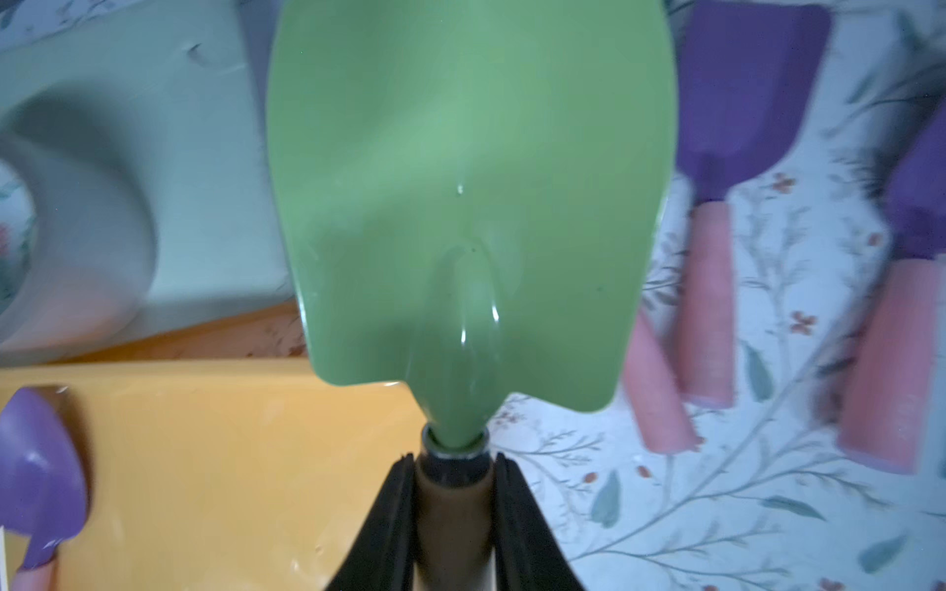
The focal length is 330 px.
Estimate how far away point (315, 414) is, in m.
0.214
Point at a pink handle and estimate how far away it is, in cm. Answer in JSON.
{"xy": [707, 314], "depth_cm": 17.2}
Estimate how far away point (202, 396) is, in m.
0.222
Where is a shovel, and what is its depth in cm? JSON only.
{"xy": [754, 48], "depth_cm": 17.8}
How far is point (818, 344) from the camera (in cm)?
18.9
